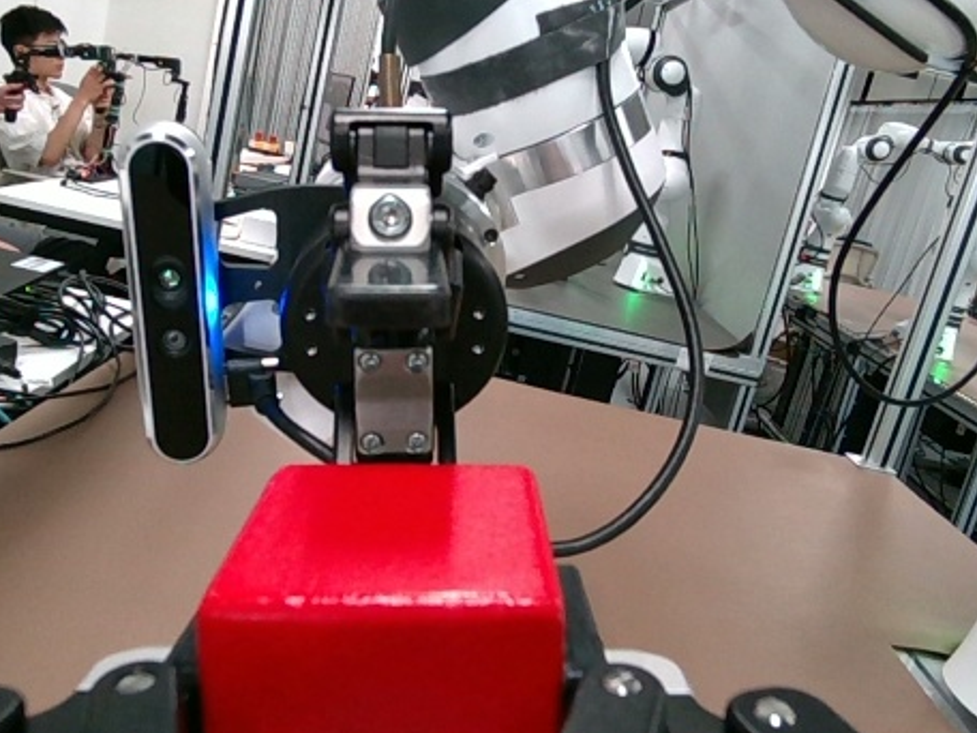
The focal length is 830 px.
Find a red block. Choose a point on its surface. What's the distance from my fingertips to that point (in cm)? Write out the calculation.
Where the fingertips would meet: at (400, 608), depth ≈ 16.4 cm
Red block: at (382, 616), depth ≈ 11.5 cm
Ahead = object depth - fingertip depth = 11.5 - 16.4 = -4.9 cm
Right of the fingertips ≈ 0.1 cm
Down from the fingertips ≈ -1.8 cm
Straight-line distance = sqrt(ahead^2 + right^2 + down^2) = sqrt((-4.9)^2 + 0.1^2 + (-1.8)^2) = 5.2 cm
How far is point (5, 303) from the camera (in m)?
1.038
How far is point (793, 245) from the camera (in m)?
2.202
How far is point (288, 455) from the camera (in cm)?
94.8
